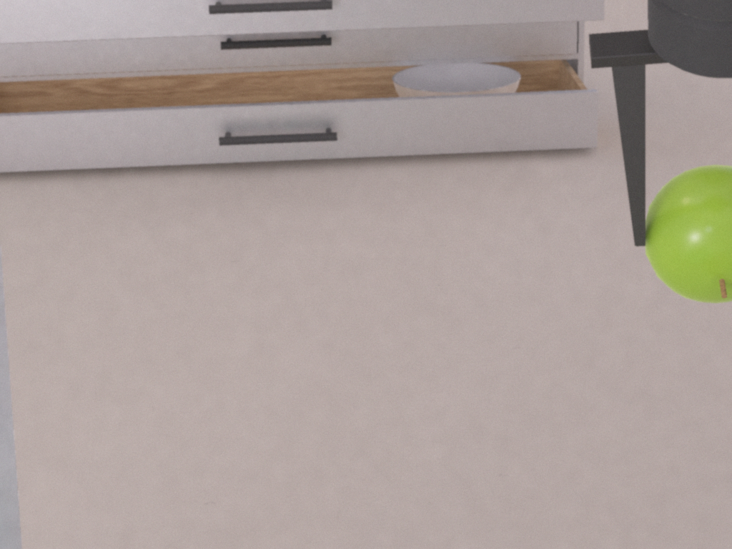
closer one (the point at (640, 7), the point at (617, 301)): The point at (617, 301).
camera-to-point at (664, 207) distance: 0.741 meters.
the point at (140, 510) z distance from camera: 1.196 meters.
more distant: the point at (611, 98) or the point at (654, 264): The point at (611, 98).
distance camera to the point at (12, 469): 0.567 meters.
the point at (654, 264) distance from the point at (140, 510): 0.570 meters.
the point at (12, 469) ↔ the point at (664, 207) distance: 0.334 meters.
